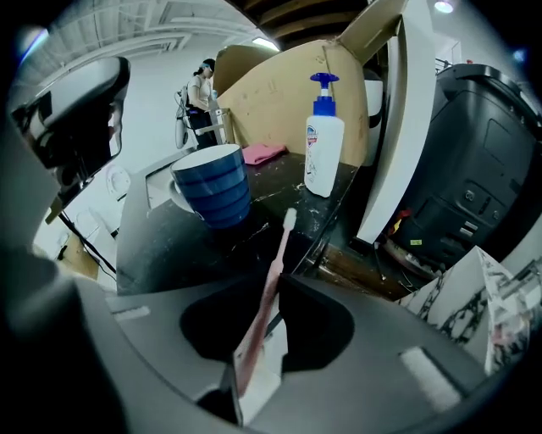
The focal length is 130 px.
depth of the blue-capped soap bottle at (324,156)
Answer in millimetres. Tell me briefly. 158 mm or so.
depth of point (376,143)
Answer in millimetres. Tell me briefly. 838 mm or so.
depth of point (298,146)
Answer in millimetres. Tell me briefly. 354 mm or so.
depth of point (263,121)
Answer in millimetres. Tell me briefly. 360 mm or so.
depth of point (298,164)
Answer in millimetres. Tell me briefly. 307 mm or so.
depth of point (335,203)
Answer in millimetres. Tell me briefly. 186 mm or so.
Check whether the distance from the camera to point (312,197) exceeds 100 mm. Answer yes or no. yes
